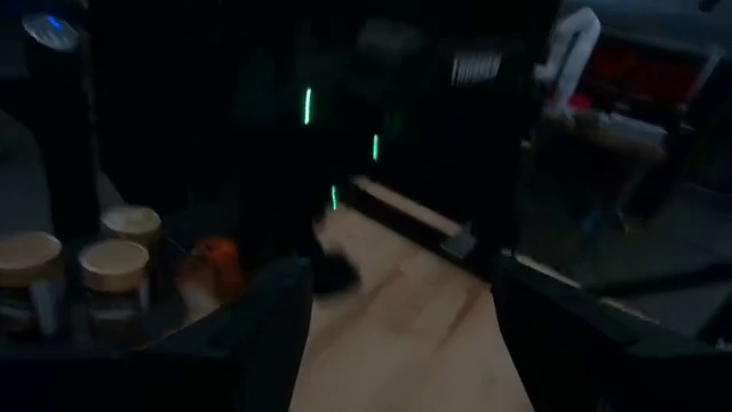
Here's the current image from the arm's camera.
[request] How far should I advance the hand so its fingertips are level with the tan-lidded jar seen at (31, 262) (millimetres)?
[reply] 214 mm
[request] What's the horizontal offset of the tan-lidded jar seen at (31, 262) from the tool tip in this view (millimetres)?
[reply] 334 mm left
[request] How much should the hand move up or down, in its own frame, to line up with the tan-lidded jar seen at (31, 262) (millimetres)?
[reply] 112 mm down
